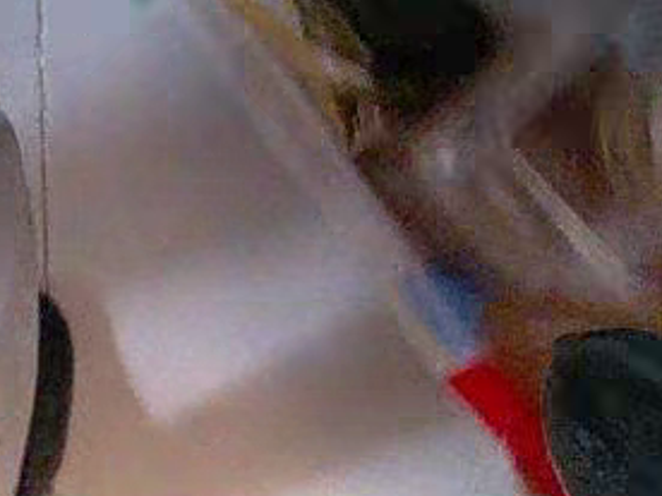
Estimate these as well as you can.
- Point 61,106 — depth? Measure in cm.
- 53.9 cm.
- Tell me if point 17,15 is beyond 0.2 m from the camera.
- Yes.
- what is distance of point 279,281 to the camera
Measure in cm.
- 55.5 cm.
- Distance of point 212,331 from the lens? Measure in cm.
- 54.8 cm.
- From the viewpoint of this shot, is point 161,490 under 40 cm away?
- No.
